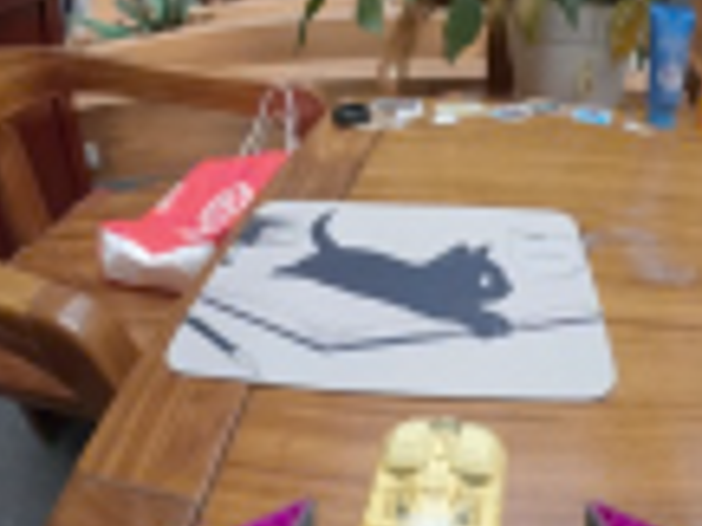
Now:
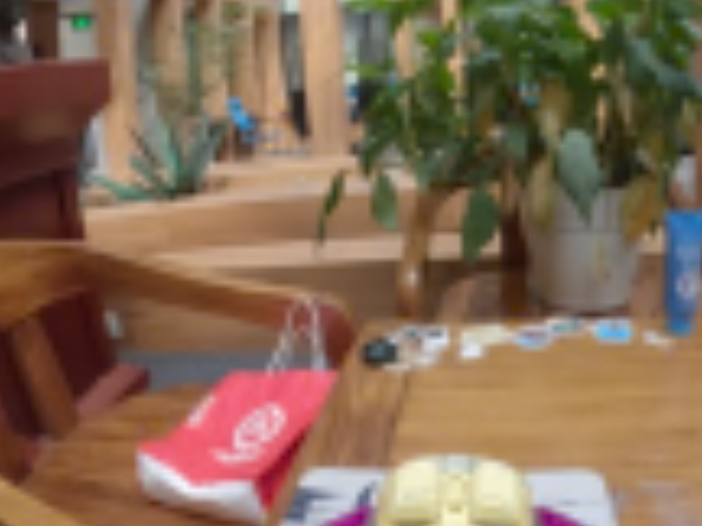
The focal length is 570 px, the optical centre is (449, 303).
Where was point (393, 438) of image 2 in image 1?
[357, 178]
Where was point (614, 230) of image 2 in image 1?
[600, 44]
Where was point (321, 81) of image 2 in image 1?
out of view
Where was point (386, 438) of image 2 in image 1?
[350, 178]
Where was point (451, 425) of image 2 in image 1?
[418, 171]
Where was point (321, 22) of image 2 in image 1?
out of view
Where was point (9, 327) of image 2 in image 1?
out of view
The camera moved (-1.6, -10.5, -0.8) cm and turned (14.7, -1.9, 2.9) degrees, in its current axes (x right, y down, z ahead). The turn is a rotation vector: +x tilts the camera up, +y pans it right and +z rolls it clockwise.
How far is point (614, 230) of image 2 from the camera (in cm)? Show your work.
Same point in image 1: (600, 44)
Lens distortion: too large to triangulate
Depth by eye ≈ 107.3 cm
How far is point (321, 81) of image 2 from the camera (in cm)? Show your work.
Same point in image 1: out of view, so can't triangulate
Depth by eye ≈ 451.6 cm
